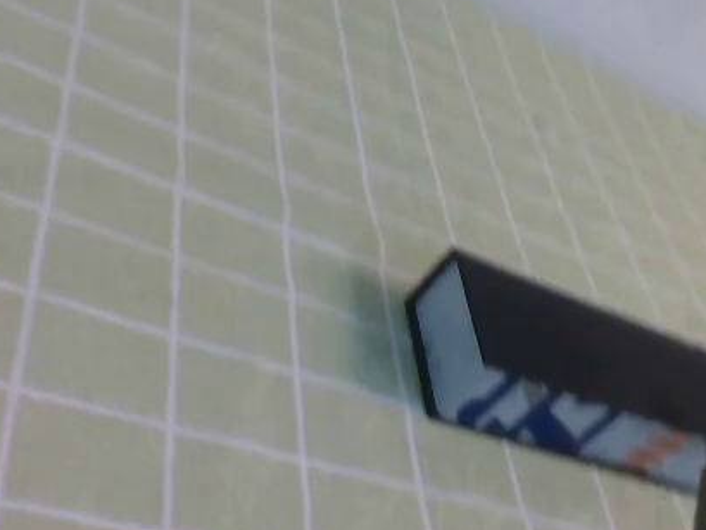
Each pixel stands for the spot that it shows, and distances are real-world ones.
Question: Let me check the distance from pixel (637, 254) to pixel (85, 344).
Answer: Roughly 370 millimetres in a straight line.

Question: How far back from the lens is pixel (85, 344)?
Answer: Looks like 348 millimetres.

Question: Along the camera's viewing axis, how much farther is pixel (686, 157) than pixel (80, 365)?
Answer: Approximately 429 millimetres.

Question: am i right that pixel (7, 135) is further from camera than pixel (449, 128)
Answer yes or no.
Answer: no

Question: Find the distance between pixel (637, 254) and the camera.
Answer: Roughly 612 millimetres from the viewpoint.

